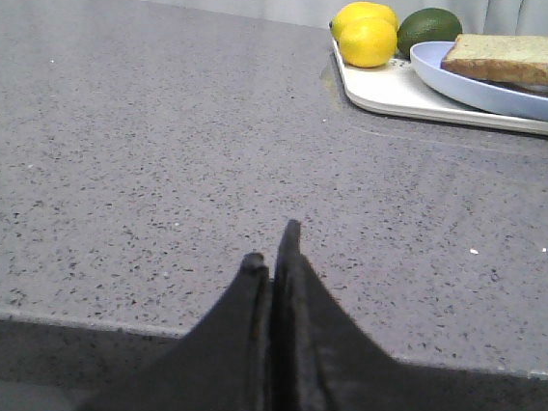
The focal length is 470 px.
How far does the point at 87,151 lie from the point of view of this shot?
A. 59.5 centimeters
B. 29.8 centimeters
B
Using depth, how far is the point at 255,257 from the point at 87,151?
A. 13.6 centimeters
B. 8.5 centimeters
C. 21.5 centimeters
C
what's the real distance the point at 23,145 to the point at 44,332
A. 15.5 centimeters
B. 33.3 centimeters
C. 3.4 centimeters
D. 7.3 centimeters
A
I need to know: is the point at 302,214 nearer the camera than the point at 132,275 is?
A. No
B. Yes
A
From where the camera stands, is the point at 44,332 or the point at 255,257 closer?
A. the point at 255,257
B. the point at 44,332
A
